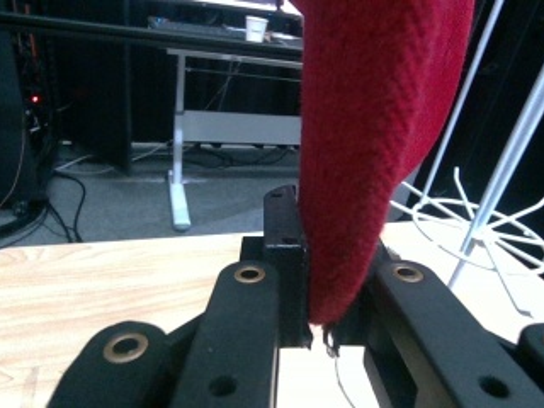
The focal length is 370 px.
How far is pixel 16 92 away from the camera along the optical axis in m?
1.209

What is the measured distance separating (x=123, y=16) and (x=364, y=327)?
1.660 m

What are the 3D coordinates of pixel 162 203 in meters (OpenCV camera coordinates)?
(-0.492, -0.004, 1.656)

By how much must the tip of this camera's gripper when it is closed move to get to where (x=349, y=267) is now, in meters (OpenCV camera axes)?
(0.006, 0.005, -0.038)

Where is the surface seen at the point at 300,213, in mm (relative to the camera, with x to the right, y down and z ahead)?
(7, 2, 87)

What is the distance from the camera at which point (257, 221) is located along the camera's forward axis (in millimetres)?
1649

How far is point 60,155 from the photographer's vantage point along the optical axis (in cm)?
186.6

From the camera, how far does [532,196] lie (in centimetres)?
132.7

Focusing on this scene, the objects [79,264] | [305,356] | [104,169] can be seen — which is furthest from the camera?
[104,169]

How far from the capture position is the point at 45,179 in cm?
153.7

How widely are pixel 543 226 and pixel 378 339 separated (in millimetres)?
1527

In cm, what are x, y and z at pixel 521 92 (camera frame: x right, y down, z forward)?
(92.7, -41.5, 136.3)

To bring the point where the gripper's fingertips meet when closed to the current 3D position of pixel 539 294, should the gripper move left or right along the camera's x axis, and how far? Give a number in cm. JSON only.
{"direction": "right", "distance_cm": 40.6}

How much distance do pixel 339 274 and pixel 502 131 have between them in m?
1.661

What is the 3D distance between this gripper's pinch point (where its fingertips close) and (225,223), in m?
1.502

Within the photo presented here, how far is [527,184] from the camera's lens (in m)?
1.344

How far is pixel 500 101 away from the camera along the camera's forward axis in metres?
1.428

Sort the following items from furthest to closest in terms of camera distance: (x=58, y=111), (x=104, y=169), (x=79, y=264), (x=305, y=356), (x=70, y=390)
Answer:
(x=104, y=169)
(x=58, y=111)
(x=79, y=264)
(x=305, y=356)
(x=70, y=390)

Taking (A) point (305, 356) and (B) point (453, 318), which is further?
(A) point (305, 356)

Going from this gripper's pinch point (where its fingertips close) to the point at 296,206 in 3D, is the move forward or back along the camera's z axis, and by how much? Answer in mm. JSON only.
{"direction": "back", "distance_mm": 18}

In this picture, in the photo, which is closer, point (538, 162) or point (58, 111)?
point (538, 162)

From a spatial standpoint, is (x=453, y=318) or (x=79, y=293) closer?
(x=453, y=318)

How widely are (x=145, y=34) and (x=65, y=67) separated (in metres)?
0.935

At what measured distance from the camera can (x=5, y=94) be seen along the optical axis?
47.40 inches

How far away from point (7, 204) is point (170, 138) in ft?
2.994

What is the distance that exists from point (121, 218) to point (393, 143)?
1.593m

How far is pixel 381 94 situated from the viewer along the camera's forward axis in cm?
5.8
